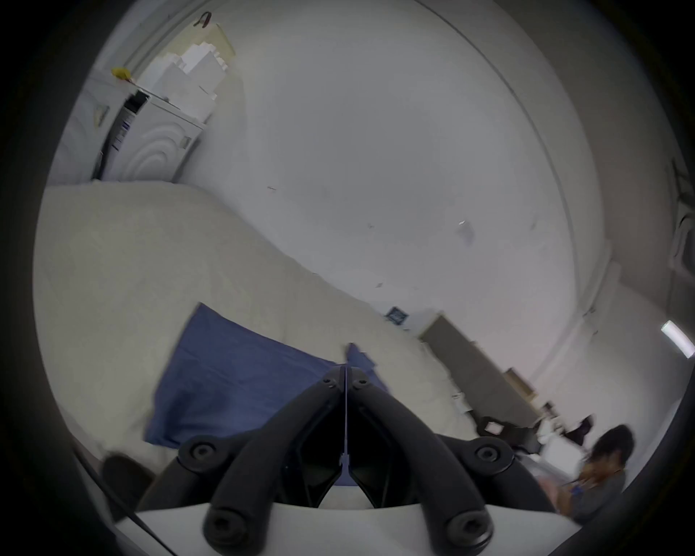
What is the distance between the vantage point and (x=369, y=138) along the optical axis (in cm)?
111.6

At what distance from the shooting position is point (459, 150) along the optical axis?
4.050 feet

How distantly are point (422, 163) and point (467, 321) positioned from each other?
154.1cm

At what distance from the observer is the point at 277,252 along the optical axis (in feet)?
3.562

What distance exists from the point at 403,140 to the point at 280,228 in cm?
100.7

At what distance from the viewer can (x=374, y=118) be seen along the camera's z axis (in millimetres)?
1066

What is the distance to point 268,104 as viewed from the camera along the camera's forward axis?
0.916 m

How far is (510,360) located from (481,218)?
8.063 feet

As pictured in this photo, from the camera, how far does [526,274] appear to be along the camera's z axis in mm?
1864

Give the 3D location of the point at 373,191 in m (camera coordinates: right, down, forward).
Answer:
(0.162, -0.566, 1.255)

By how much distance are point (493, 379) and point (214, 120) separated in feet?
7.731

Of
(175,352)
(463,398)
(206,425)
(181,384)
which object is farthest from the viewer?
(463,398)

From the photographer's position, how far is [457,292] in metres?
1.685

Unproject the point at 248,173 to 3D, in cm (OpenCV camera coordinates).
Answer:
(-61.5, -64.8, 106.6)

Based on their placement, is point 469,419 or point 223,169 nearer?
point 469,419

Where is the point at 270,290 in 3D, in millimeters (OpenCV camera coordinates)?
(-275, 40, 693)

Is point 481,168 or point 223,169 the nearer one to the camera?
point 223,169

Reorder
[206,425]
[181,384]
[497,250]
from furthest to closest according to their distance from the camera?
[497,250], [181,384], [206,425]

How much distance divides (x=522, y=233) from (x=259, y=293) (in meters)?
2.436

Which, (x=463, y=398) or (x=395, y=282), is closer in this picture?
(x=463, y=398)

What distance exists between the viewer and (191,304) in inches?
14.63

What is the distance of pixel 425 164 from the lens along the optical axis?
4.069 ft

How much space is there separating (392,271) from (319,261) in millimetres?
543
